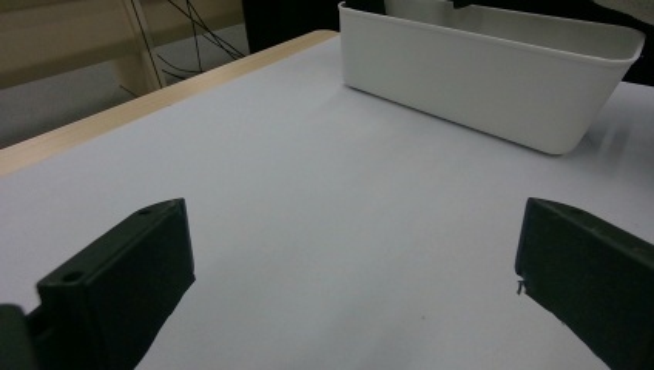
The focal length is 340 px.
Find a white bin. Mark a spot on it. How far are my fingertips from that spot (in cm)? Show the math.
Where the fingertips would meet: at (355, 207), depth ≈ 11.4 cm
White bin: at (514, 73), depth ≈ 29.3 cm
Forward = object depth − fingertip depth = 29.3 − 11.4 = 17.9 cm
Right of the fingertips ≈ 15.5 cm
Down from the fingertips ≈ -10.6 cm
Straight-line distance = √(forward² + right² + down²) = √(17.9² + 15.5² + (-10.6)²) = 25.9 cm
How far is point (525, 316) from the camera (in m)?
0.199
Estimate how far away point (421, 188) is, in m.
0.286
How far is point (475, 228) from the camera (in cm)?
25.2
